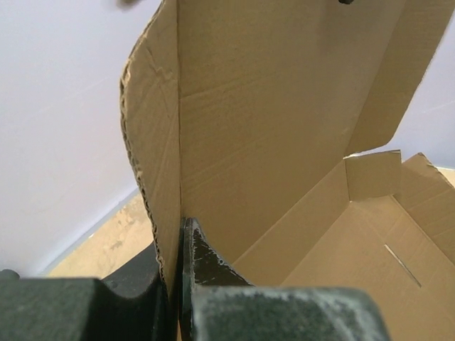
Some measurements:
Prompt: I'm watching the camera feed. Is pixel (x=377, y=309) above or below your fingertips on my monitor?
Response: below

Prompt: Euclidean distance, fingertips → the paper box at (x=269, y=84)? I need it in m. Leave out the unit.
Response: 0.090

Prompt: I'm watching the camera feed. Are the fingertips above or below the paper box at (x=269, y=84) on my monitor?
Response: below

